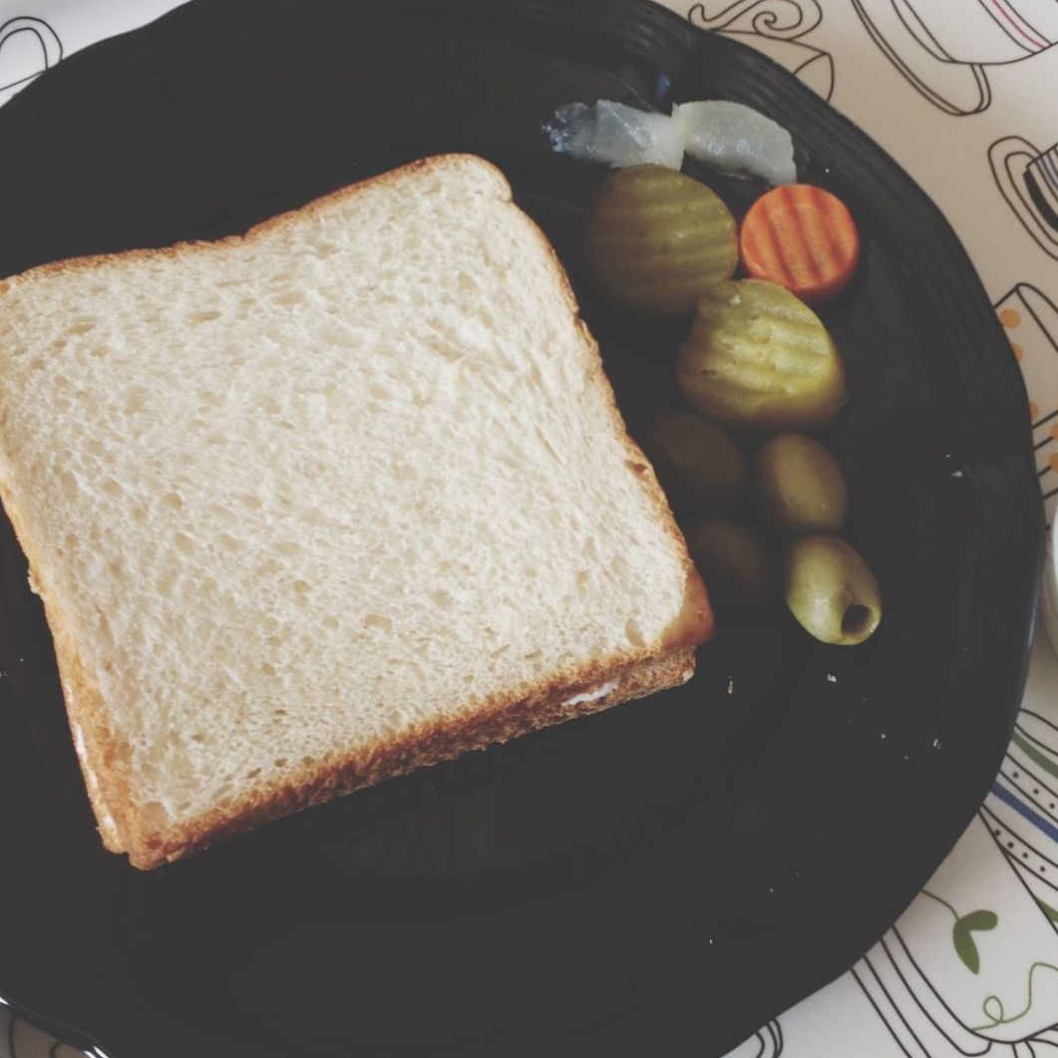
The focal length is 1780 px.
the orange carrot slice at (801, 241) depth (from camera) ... 35.9 cm.
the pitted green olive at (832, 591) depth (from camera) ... 33.7 cm.
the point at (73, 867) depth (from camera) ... 32.6 cm.
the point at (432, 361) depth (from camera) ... 34.5 cm.
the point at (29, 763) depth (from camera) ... 33.1 cm.
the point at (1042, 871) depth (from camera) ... 35.2 cm.
